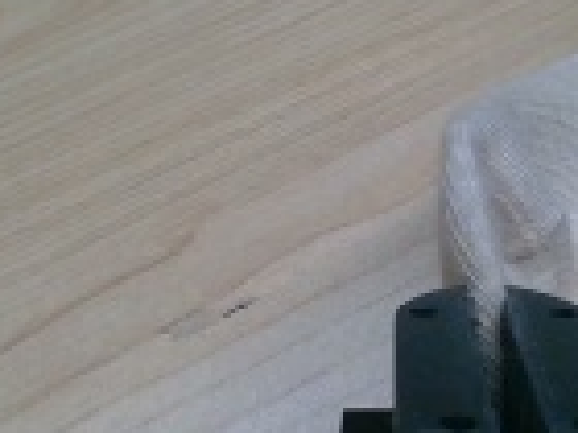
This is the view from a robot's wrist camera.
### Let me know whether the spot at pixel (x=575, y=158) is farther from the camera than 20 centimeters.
no

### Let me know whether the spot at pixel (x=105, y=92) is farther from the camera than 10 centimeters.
yes

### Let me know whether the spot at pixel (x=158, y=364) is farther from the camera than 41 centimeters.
no

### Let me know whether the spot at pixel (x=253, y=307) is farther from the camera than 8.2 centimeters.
yes

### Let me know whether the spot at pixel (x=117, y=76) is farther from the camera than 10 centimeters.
yes

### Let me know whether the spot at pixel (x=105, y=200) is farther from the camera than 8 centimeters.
yes

